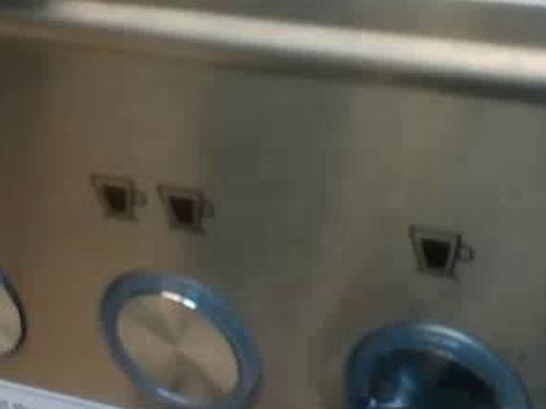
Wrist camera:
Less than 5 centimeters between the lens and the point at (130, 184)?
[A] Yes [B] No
B

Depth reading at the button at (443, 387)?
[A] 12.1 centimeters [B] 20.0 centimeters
A

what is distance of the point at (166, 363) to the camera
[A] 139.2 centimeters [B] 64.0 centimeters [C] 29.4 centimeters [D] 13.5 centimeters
D

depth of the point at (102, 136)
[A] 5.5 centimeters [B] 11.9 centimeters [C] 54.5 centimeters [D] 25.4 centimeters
B

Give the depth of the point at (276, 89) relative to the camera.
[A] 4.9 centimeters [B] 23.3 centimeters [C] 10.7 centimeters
C

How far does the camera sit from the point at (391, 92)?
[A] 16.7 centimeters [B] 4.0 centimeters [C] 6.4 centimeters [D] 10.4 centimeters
D

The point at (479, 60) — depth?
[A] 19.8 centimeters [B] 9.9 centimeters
B

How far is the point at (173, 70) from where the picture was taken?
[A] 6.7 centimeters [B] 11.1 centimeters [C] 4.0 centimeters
B

